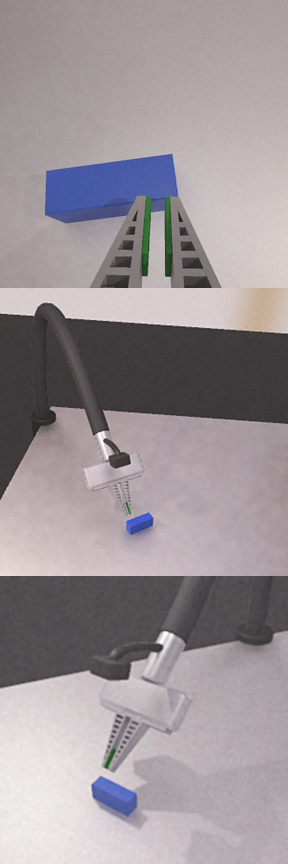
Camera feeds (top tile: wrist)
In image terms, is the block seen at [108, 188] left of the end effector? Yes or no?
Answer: Yes
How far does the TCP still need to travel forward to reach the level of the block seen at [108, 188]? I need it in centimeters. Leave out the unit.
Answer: 1.7
